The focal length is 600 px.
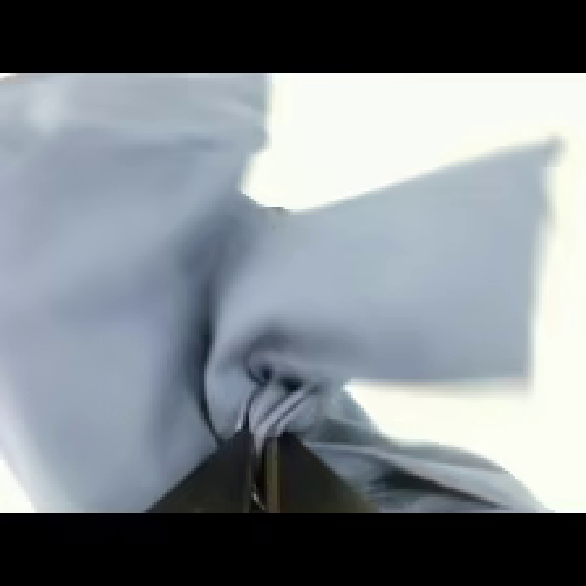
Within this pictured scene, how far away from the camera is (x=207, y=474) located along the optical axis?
0.150 meters

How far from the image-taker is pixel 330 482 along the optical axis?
146 mm

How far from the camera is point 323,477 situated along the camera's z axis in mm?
149
